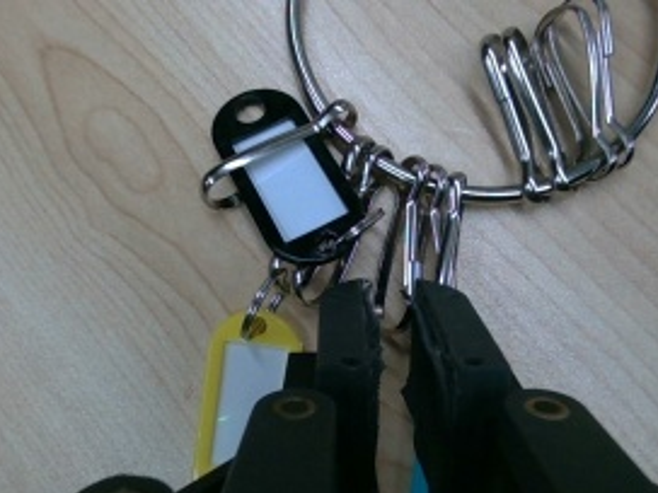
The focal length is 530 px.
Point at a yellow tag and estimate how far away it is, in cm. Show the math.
Position in the image: (245, 370)
Edge pixels: (193, 461), (273, 312)
Apparent span = sqrt((273 - 193)^2 + (461 - 312)^2) = 169 px
True span ≈ 3.8 cm
Depth = focal length * true span / apparent span = 530 * 3.8 / 169 = 11.9 cm
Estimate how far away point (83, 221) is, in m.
0.122
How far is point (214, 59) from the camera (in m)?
0.123
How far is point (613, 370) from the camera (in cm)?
11.7
